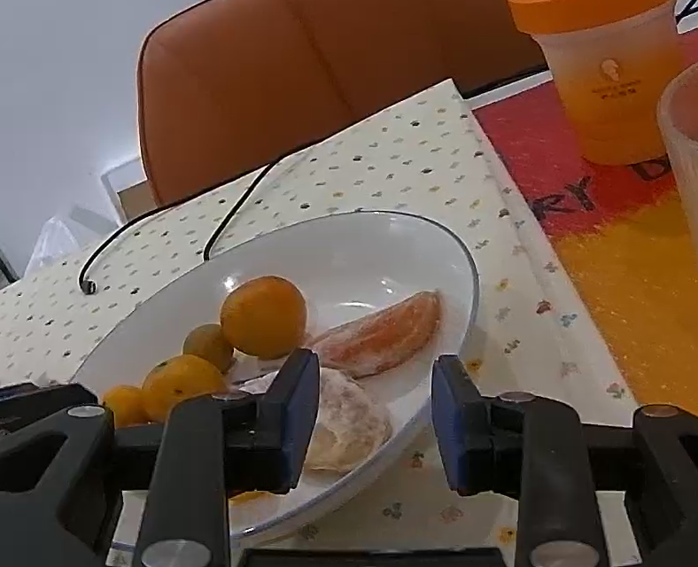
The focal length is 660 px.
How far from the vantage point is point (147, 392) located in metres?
0.285

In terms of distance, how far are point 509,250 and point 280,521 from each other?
0.178 metres

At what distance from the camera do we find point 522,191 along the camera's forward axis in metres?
0.377

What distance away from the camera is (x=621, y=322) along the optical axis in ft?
0.844

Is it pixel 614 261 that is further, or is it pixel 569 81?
pixel 569 81

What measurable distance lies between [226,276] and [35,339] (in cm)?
22.0

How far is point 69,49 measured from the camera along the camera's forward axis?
163.6 centimetres

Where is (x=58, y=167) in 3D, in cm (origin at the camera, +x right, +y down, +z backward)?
(-86.0, -32.4, -180.6)

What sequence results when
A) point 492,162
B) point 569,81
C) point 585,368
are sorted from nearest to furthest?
1. point 585,368
2. point 569,81
3. point 492,162

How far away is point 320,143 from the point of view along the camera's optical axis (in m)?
0.561

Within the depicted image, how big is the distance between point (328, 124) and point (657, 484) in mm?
692

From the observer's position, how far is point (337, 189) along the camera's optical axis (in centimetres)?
47.6

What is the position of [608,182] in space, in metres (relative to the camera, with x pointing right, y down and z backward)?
(0.145, -0.054, -0.347)

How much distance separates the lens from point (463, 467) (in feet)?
0.321

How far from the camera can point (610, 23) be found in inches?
11.68

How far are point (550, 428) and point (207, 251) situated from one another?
401mm

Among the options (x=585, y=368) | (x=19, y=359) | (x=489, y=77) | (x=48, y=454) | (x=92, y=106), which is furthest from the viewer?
(x=92, y=106)

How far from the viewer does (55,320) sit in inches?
19.58

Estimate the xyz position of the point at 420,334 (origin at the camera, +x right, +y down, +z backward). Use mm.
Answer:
(29, 21, -270)

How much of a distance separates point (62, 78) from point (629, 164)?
1717 millimetres

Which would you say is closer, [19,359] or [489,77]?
[19,359]

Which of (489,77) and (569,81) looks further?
(489,77)

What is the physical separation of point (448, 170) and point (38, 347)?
12.97 inches
